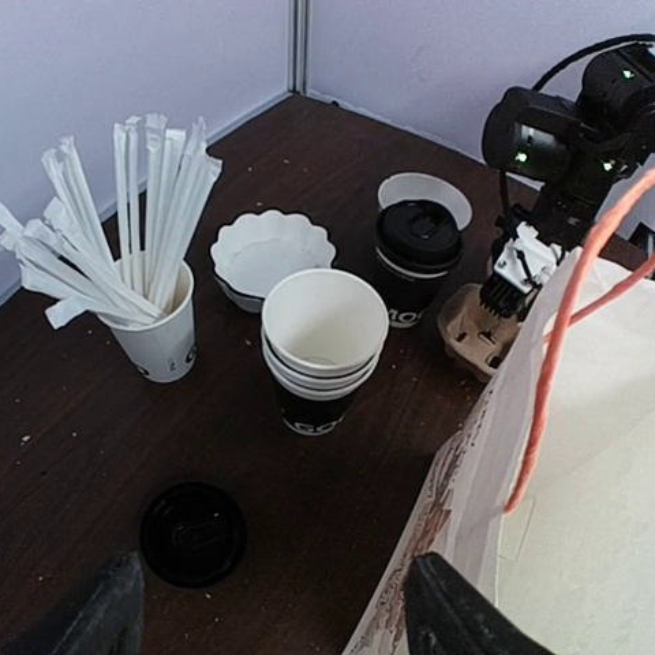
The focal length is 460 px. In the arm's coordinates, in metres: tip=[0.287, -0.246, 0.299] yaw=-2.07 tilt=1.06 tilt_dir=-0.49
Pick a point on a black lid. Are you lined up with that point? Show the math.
Black lid: at (193, 531)
Spot straight below the gripper: (281, 618)
Error right in the image ~ -0.073 m
Error up in the image ~ 0.071 m
Image right, in the arm's axes = (cos(yaw), sin(yaw)) = (cos(-2.07), sin(-2.07)) = (-0.479, -0.878)
Image up, in the arm's axes = (-sin(yaw), cos(yaw)) = (0.878, -0.479)
Move = error right * image right + error up * image up = -0.073 * (-0.479, -0.878) + 0.071 * (0.878, -0.479) = (0.097, 0.030) m
Target = tip + move = (0.287, -0.246) + (0.097, 0.030) = (0.384, -0.216) m
Length of the move = sqrt(0.097**2 + 0.030**2) = 0.102 m
Lined up (within 0.02 m)? 0.102 >= 0.02, so no
